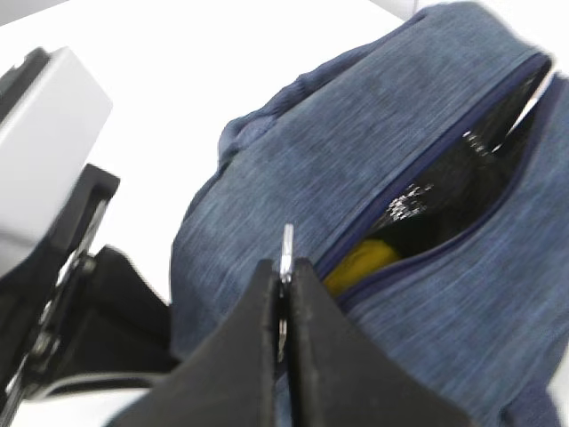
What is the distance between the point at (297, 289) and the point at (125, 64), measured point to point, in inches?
~21.1 inches
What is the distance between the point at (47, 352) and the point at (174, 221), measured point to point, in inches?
~9.6 inches
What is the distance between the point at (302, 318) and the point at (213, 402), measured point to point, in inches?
~1.2 inches
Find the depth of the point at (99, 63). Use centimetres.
~56.0 centimetres
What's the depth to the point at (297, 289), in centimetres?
~9.9 centimetres
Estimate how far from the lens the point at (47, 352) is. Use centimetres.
~15.6 centimetres
